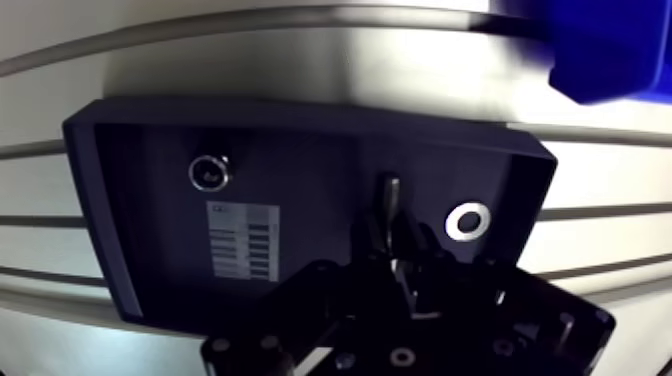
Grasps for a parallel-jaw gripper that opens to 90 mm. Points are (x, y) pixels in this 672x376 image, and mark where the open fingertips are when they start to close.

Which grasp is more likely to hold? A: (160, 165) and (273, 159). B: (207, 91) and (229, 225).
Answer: A

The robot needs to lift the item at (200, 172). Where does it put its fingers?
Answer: [[180, 174], [252, 155]]

